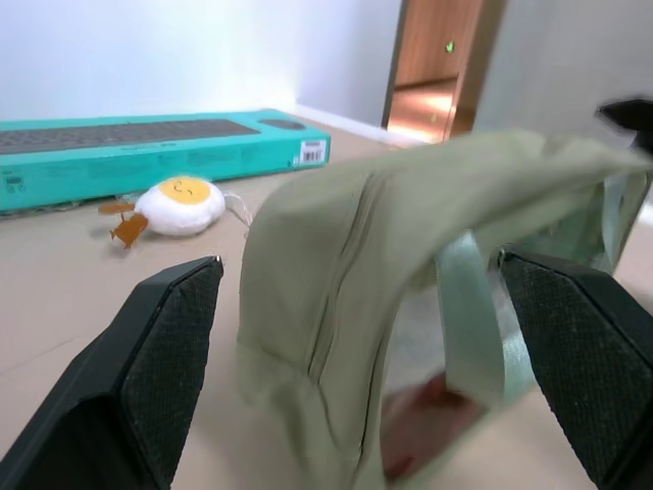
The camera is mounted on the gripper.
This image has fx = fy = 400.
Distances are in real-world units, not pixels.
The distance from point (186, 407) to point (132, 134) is 486 millimetres.
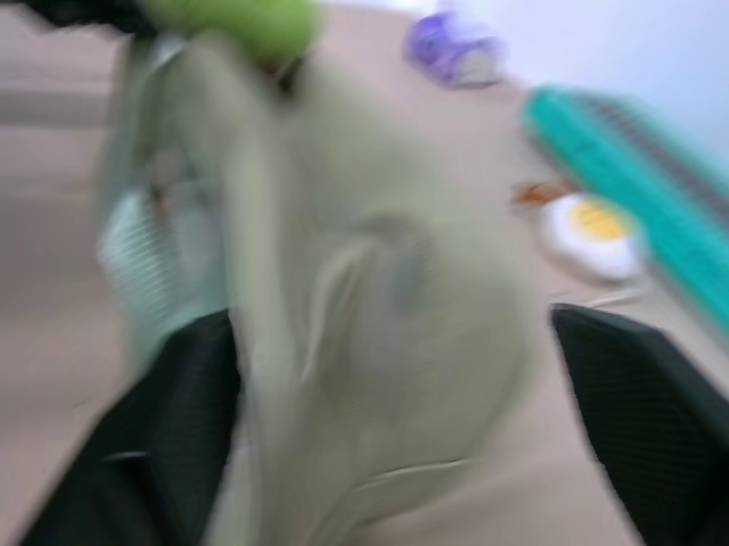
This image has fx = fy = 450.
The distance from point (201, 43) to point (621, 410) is 148 millimetres.
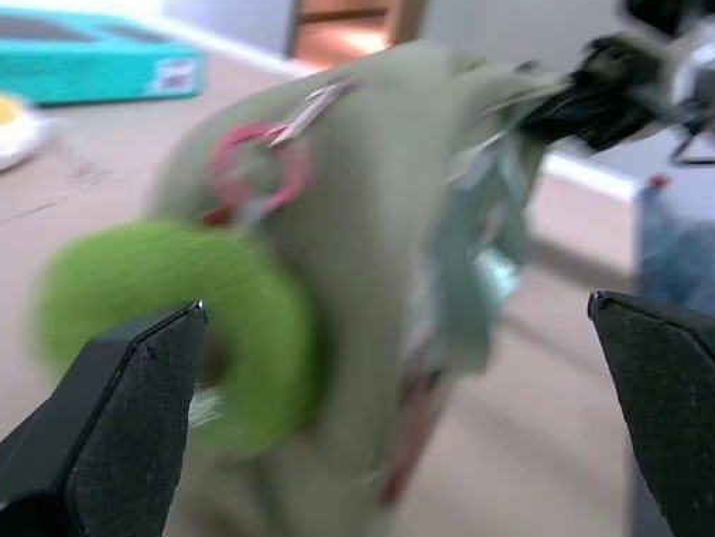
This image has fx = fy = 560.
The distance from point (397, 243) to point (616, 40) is 276 millimetres.
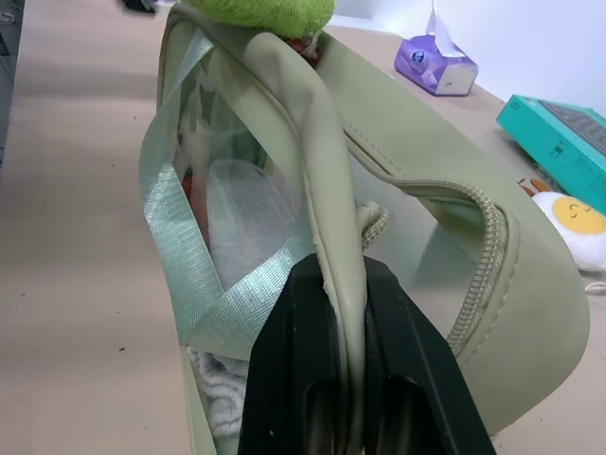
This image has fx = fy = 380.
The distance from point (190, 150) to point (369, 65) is 113 millimetres.
